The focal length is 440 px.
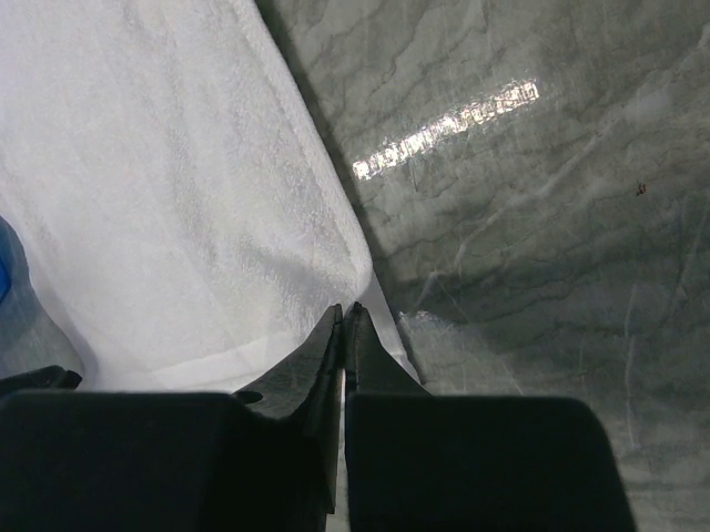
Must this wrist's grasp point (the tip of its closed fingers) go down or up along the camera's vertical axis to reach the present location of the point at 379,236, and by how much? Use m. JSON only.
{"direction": "up", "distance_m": 0.028}

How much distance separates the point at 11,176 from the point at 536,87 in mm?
369

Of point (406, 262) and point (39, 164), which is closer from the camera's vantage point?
point (406, 262)

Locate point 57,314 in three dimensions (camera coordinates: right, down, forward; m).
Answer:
(-0.255, 0.042, 0.359)

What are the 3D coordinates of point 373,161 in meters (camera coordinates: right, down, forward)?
(0.003, -0.033, 0.142)

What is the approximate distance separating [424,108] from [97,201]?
21.4 centimetres

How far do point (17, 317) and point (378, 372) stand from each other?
58.5cm

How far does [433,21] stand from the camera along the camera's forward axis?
0.116m

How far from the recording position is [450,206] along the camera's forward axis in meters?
0.132

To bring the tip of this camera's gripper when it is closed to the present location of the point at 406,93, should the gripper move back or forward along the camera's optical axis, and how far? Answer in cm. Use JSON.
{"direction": "back", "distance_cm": 2.1}

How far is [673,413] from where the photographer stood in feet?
0.374

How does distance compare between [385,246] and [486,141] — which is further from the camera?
[385,246]

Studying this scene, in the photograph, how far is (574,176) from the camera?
0.109 m

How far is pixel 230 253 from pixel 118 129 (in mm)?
88

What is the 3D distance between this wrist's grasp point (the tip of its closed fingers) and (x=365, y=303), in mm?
14

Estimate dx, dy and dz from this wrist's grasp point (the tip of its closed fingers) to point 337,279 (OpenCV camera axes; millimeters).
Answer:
(-4, -12, 14)

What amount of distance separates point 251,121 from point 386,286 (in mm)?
79

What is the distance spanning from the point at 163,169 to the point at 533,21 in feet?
0.540

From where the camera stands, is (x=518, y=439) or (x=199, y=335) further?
(x=199, y=335)

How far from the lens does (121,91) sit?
0.654 ft

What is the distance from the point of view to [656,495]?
124 mm

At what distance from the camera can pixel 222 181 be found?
18.0cm

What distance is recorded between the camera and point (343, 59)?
0.446 ft

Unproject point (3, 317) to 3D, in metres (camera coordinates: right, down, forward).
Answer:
(-0.459, 0.069, 0.550)

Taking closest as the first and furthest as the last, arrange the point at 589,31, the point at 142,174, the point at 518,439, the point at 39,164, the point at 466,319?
1. the point at 518,439
2. the point at 589,31
3. the point at 466,319
4. the point at 142,174
5. the point at 39,164

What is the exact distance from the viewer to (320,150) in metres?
0.150

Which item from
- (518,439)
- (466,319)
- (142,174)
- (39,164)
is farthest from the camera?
(39,164)
